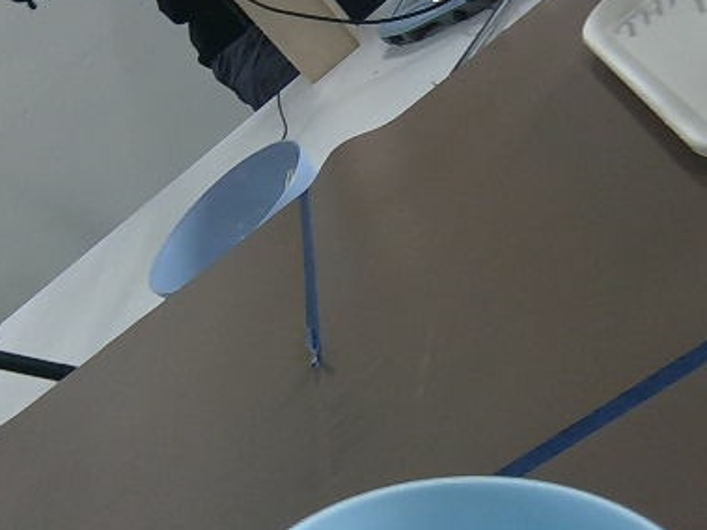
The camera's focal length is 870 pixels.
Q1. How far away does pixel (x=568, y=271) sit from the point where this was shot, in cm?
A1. Roughly 41.4 centimetres.

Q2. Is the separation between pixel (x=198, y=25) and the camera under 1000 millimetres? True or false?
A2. false

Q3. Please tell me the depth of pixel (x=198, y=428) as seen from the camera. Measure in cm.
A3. 55.8 centimetres, roughly.

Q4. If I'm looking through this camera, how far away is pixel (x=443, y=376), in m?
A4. About 0.424 metres from the camera.

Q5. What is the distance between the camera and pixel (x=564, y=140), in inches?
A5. It's about 19.6 inches away.

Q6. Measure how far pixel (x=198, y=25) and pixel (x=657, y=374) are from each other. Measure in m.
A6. Best guess: 1.492 metres.

